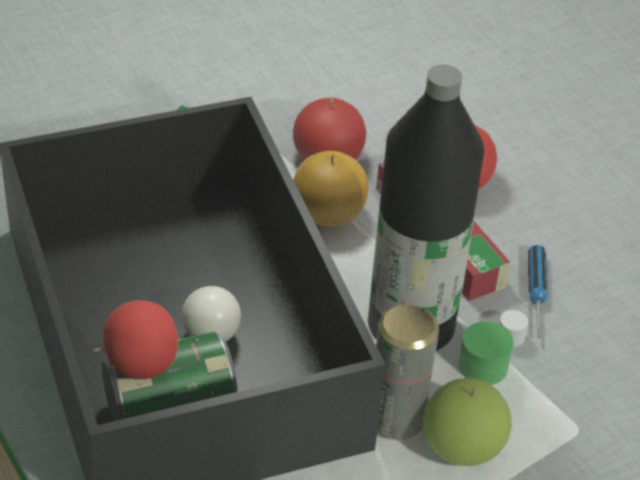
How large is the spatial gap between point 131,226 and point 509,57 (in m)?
0.530

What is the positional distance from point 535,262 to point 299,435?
354 mm

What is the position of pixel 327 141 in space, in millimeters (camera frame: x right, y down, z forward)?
(8, -105, 1634)

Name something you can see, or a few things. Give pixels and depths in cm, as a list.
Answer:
- ball (211,312): 145.2 cm
- bottle (427,205): 135.9 cm

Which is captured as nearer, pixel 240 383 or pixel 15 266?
pixel 240 383

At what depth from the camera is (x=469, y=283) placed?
1.539 m

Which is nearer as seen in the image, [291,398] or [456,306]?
[291,398]

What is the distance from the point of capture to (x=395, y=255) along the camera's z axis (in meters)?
1.416

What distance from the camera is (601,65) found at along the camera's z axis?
184.4cm

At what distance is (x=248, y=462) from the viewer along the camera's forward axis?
135.9 centimetres

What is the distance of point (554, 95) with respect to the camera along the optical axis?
179.9 cm

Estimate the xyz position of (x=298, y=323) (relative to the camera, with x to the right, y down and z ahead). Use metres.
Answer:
(-0.021, 0.082, 1.517)

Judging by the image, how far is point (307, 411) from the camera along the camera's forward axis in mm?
1337

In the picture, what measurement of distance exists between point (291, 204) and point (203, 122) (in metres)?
0.153

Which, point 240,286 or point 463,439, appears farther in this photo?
point 240,286

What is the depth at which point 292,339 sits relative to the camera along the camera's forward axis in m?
1.501

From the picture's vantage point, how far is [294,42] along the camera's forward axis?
184.7 centimetres

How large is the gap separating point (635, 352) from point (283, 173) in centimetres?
38.9
